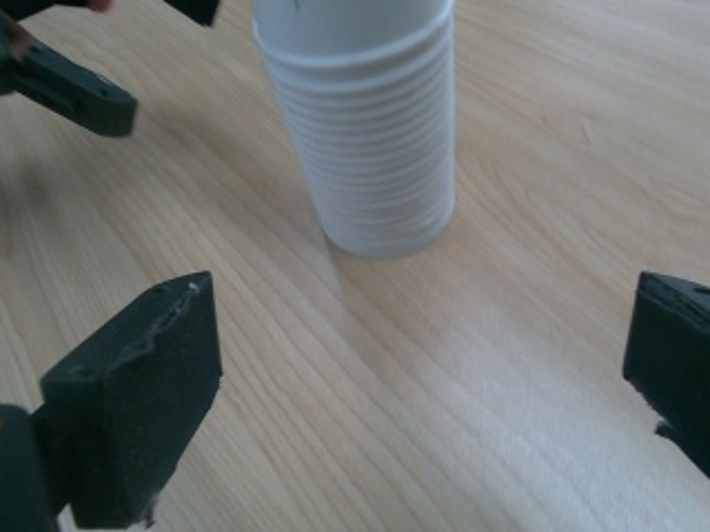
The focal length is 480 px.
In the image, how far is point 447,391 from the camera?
0.196 meters

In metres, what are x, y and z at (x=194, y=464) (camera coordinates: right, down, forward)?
(-0.065, 0.080, 0.197)

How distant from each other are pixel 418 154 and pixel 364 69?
0.045 m

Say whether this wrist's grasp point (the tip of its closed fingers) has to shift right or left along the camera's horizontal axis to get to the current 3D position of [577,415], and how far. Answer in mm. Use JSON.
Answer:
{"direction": "right", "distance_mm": 72}

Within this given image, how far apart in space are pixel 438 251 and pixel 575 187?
81 mm

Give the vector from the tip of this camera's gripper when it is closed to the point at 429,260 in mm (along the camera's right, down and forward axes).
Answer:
(22, -9, 121)

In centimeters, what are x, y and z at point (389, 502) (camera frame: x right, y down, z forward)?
(1.3, 8.7, 17.7)

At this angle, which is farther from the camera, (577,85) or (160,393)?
(577,85)

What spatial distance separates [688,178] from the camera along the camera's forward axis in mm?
234

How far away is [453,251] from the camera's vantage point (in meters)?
0.234

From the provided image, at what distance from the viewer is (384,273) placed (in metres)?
0.234

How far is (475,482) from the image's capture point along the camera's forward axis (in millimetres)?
175

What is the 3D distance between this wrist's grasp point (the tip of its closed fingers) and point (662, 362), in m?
0.051

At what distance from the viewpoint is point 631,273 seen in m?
0.210

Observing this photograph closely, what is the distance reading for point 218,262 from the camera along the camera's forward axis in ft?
0.837

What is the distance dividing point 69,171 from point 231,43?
15.7 cm

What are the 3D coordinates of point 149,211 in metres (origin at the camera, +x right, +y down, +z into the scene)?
(-0.119, -0.032, 0.286)

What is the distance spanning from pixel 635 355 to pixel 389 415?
123mm

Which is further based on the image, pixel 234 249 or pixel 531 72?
pixel 531 72

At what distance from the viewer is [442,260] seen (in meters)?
0.232

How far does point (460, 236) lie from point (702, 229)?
0.112 metres

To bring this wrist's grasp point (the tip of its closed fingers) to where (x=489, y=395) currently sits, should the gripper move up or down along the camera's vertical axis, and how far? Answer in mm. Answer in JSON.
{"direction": "down", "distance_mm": 46}

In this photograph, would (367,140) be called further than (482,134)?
No

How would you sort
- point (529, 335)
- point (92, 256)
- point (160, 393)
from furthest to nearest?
point (92, 256) → point (529, 335) → point (160, 393)

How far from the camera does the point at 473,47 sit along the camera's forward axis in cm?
32.6

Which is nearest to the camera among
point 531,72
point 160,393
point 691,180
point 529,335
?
point 160,393

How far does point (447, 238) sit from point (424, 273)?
2.4 centimetres
